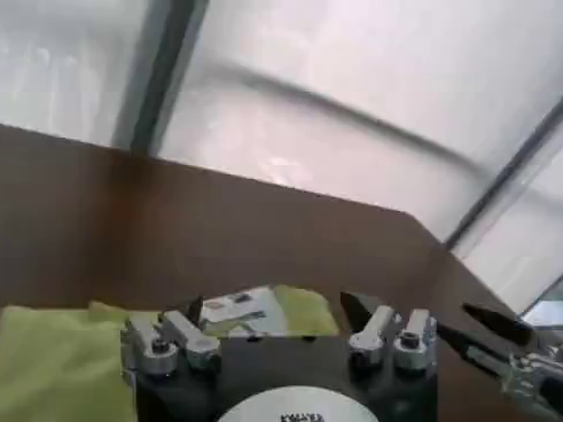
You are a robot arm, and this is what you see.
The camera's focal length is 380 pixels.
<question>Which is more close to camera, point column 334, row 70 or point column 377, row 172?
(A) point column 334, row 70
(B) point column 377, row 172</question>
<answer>A</answer>
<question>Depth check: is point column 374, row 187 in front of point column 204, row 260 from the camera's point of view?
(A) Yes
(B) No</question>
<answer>B</answer>
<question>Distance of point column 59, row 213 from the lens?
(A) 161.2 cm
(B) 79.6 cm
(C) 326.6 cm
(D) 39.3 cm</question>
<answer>D</answer>
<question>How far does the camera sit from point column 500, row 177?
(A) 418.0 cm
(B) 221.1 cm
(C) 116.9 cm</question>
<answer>C</answer>
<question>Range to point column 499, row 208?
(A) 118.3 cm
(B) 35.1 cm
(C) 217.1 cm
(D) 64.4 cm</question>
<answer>A</answer>
